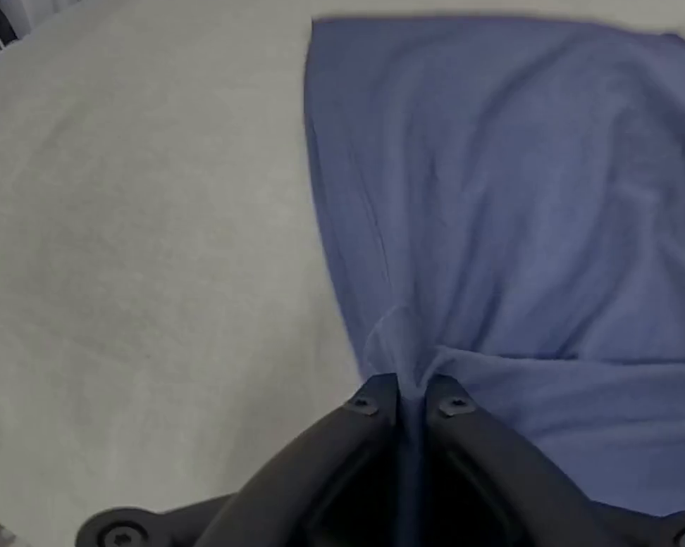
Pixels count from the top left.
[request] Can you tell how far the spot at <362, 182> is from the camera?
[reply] 19.8 centimetres
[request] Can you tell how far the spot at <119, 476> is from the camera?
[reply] 13.7 centimetres
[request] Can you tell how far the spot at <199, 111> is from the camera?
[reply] 25.5 centimetres
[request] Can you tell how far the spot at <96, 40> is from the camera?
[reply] 36.7 centimetres
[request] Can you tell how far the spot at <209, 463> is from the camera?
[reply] 13.9 centimetres
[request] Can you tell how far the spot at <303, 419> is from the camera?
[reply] 14.5 centimetres
